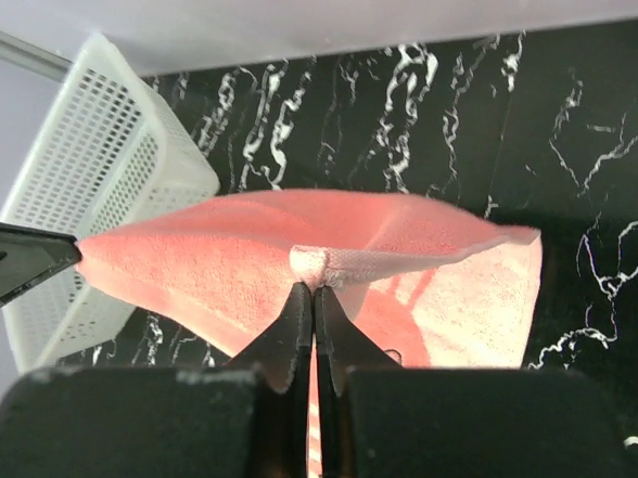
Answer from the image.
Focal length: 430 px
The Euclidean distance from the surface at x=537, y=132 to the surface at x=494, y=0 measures nine centimetres.
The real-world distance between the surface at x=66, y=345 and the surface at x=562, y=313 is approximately fifty centimetres.
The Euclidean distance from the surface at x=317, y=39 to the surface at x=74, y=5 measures twenty-six centimetres.
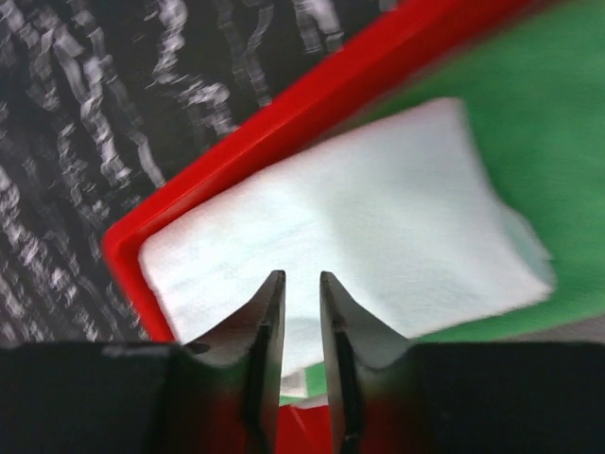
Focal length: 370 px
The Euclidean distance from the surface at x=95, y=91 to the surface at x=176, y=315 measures twenty-three centimetres.
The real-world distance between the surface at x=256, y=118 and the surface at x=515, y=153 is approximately thirteen centimetres.
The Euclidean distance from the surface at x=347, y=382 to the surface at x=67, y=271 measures forty-six centimetres.
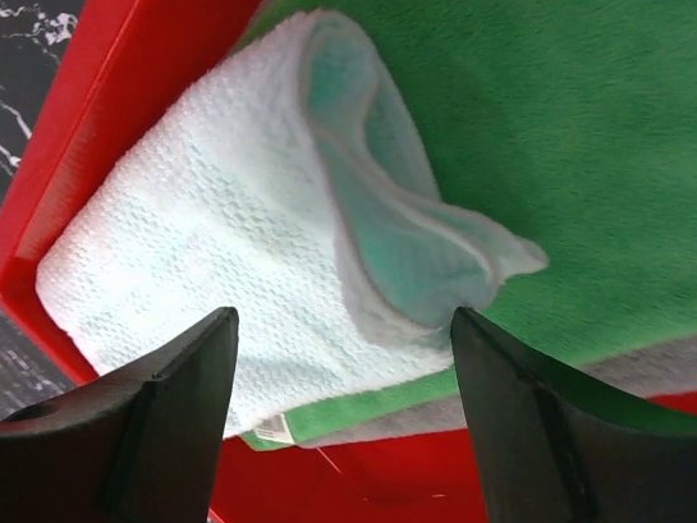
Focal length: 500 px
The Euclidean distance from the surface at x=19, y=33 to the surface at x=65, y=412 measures twenty-seven centimetres.
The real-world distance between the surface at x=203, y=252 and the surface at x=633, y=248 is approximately fourteen centimetres.
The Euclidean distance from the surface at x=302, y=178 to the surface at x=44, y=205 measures thirteen centimetres.
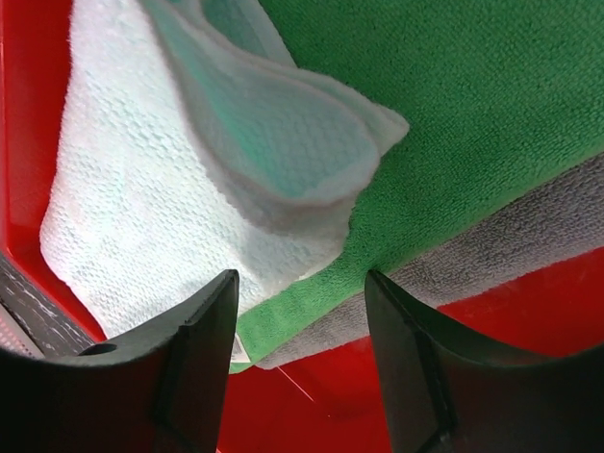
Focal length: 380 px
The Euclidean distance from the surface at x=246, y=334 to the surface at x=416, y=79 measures seventeen centimetres.
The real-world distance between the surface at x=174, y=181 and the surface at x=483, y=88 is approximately eleven centimetres.
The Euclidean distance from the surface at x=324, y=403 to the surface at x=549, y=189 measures twenty-five centimetres.
